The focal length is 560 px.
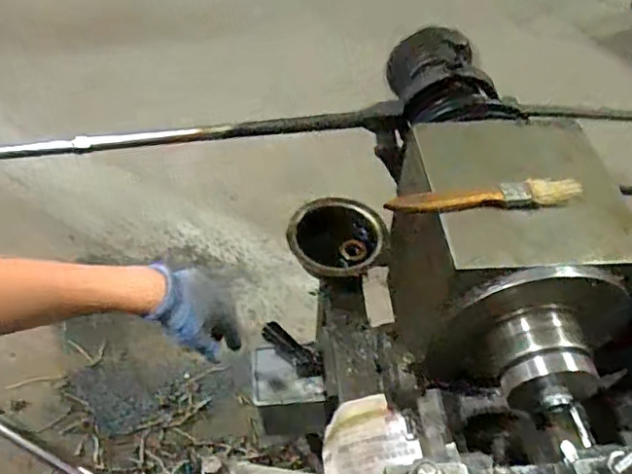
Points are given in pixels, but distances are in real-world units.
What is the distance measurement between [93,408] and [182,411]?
23.0 cm

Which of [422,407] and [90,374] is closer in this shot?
[422,407]

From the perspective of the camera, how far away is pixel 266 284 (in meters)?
1.650

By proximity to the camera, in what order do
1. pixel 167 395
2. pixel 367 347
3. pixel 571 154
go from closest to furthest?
pixel 571 154
pixel 367 347
pixel 167 395

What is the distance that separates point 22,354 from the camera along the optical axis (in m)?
1.462

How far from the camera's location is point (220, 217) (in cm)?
181.7

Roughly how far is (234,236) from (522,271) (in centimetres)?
145.0

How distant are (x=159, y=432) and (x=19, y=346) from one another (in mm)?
466

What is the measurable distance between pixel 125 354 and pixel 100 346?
7.7cm

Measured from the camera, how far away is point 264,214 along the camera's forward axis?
72.92 inches

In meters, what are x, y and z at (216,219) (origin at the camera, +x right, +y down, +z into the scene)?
(-0.324, -0.057, 1.817)

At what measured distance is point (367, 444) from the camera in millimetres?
613

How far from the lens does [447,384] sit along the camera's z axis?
553 millimetres

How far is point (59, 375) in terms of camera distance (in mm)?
1442

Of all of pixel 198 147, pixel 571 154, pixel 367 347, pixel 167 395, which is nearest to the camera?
pixel 571 154

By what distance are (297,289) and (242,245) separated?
305 mm

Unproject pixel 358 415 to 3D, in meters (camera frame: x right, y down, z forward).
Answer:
(0.048, 0.203, 0.638)

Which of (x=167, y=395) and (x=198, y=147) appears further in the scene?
(x=198, y=147)

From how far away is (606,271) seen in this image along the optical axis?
1.390 ft

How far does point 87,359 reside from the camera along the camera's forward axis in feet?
4.869

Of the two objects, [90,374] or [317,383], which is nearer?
[317,383]

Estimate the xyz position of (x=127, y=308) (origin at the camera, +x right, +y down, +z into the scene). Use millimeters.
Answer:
(-174, 66, 511)

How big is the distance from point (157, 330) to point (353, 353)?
95.0 centimetres
